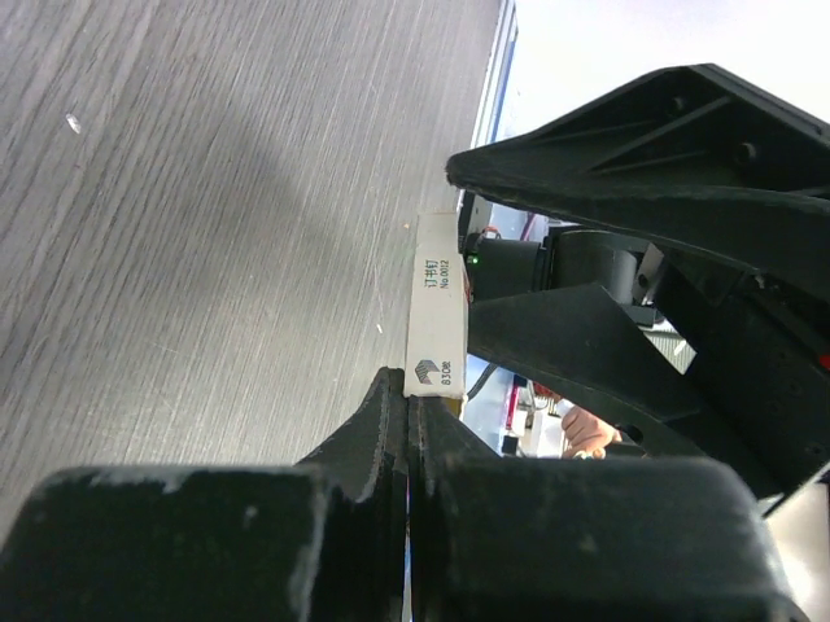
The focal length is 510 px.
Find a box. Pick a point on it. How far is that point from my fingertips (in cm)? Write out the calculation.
Where the fingertips would meet: at (404, 376), depth: about 14.9 cm
Box: at (435, 312), depth: about 14.1 cm
Ahead = object depth - fingertip depth = 14.1 - 14.9 = -0.8 cm
Right of the fingertips: about 0.9 cm
Down from the fingertips: about -1.8 cm
Distance = sqrt(ahead^2 + right^2 + down^2) = sqrt((-0.8)^2 + 0.9^2 + (-1.8)^2) = 2.2 cm
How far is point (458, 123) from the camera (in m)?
0.39
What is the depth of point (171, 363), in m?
0.14
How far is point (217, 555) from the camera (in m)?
0.03
